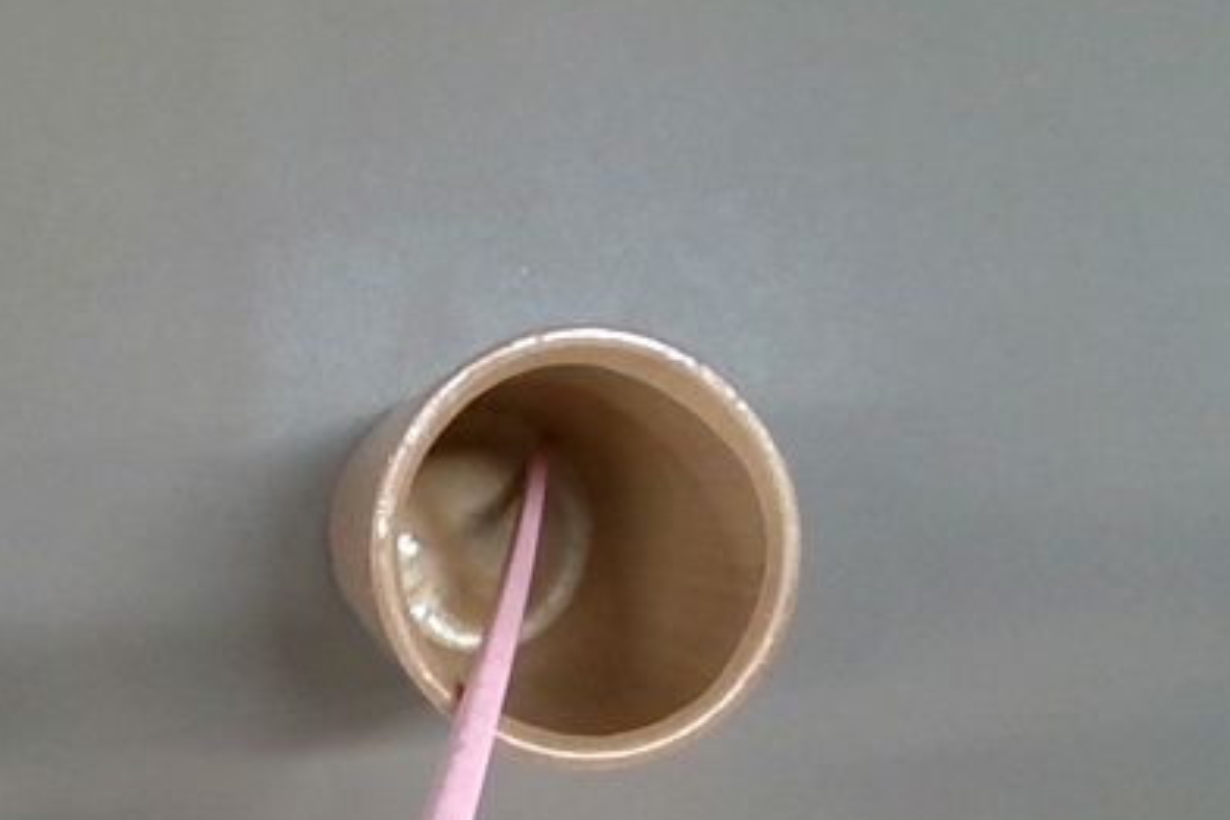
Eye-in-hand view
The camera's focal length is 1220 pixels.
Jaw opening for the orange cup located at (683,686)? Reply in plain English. The real width of the orange cup located at (683,686) is roughly 7.8 centimeters.
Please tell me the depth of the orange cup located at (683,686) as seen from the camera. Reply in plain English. The camera is separated from the orange cup located at (683,686) by 23.8 centimeters.
